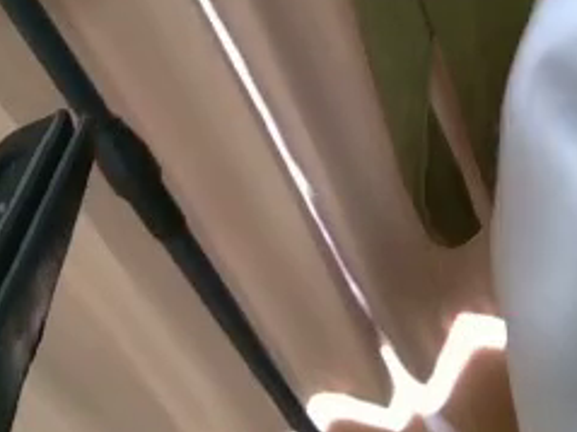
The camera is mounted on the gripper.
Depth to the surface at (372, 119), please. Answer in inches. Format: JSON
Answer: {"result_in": 32.0}
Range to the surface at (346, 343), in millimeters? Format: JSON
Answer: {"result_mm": 1005}
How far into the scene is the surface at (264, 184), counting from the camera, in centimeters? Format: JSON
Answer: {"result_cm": 80.2}
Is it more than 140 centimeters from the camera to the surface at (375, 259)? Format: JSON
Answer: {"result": false}
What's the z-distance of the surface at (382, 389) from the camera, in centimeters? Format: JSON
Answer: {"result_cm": 108.4}
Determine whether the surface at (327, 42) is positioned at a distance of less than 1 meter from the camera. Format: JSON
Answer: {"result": true}
